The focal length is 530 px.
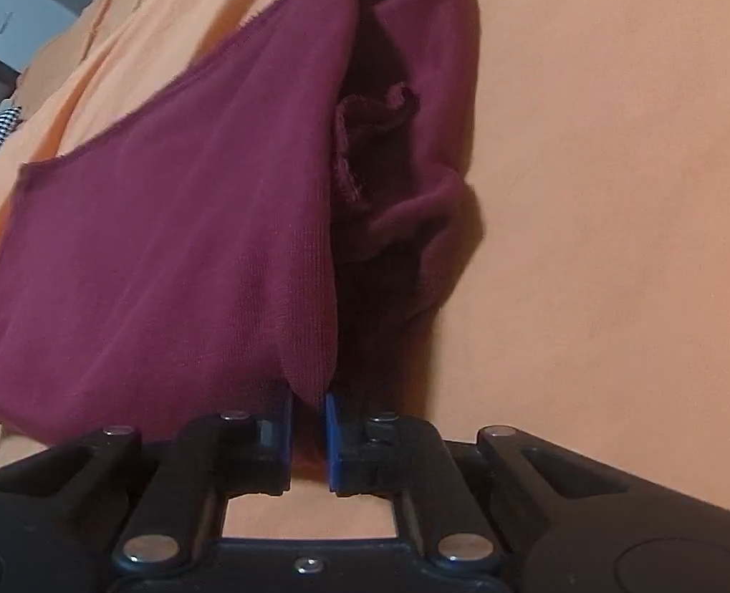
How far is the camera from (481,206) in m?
0.184

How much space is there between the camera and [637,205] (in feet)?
0.490

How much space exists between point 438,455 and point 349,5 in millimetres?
195

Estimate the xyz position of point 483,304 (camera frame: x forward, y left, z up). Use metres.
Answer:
(0.173, -0.039, -0.003)

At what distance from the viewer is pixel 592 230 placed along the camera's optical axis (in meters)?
0.157

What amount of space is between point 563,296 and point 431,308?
46mm

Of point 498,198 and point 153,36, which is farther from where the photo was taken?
point 153,36

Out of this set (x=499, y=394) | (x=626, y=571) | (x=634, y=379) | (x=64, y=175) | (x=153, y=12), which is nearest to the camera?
(x=626, y=571)

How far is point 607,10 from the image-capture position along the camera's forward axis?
6.76 inches

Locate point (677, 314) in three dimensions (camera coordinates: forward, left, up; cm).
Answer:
(13.4, -8.8, -0.6)

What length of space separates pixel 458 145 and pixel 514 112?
0.97 inches

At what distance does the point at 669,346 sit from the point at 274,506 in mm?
148

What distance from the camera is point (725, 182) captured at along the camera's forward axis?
132 mm

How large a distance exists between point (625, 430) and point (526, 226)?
2.87 inches

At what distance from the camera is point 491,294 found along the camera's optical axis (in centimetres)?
17.2

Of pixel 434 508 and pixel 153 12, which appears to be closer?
pixel 434 508

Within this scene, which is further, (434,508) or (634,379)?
(634,379)

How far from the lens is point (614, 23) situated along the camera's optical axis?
0.555ft

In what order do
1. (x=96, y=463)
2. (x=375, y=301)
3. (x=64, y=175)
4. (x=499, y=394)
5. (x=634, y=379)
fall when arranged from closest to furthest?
1. (x=96, y=463)
2. (x=634, y=379)
3. (x=499, y=394)
4. (x=375, y=301)
5. (x=64, y=175)

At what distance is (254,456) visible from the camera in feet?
0.326

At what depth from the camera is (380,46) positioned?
21.5 cm

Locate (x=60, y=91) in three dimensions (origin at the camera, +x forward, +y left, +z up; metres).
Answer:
(0.600, 0.404, 0.272)
